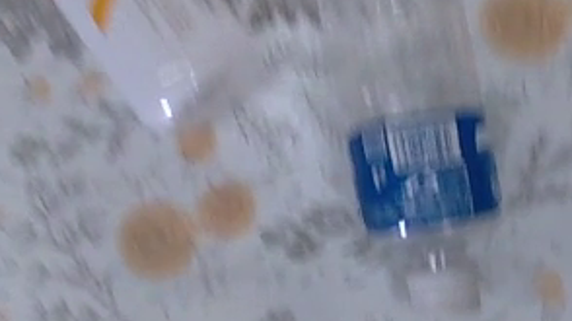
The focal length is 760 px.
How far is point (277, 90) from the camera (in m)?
0.395
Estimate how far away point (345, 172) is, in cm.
38.5
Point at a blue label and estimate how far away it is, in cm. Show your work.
Position in the image: (425, 166)
Opposite edges: (356, 182), (494, 159)
Size in the image = sqrt((494 - 356)^2 + (182 - 159)^2) = 140 px
Physical size: about 5.9 cm
Depth = focal length * physical size / size in the image = 760 * 5.9 / 140 = 32.0 cm
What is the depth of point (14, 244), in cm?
40.9
